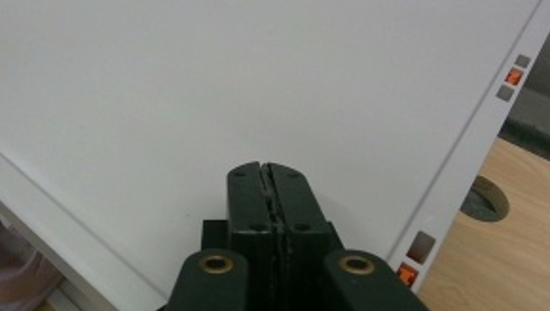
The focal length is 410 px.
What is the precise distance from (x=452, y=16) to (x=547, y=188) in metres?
0.248

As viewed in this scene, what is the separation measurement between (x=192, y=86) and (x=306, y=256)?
0.089 metres

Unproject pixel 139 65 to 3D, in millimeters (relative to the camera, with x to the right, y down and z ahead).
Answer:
(-50, -33, 148)

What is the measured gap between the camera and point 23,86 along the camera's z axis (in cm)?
13.2

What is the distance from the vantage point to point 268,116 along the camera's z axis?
0.140 metres

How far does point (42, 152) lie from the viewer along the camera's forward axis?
11.6 centimetres

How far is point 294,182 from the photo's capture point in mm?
93

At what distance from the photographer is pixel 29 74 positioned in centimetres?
13.6

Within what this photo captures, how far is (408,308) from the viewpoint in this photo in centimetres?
6.0

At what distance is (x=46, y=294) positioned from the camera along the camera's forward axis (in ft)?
0.769

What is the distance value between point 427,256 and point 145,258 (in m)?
0.072

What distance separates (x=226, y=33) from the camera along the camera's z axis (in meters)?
0.168

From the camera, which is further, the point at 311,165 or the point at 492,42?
the point at 492,42

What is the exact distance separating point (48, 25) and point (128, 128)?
0.217 ft

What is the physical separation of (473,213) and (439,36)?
0.206 meters

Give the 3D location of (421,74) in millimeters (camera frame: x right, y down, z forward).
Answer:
(55, -30, 165)

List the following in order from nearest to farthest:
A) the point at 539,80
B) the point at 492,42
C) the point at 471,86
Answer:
the point at 471,86
the point at 492,42
the point at 539,80

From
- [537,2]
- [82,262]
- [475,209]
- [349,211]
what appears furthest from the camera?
[475,209]

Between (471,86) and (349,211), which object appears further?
(471,86)

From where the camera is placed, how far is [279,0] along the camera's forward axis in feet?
0.618

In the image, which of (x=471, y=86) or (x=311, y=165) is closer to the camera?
(x=311, y=165)

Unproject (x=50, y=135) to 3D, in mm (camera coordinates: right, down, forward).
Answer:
(-70, -6, 121)

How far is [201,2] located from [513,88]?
12.7cm
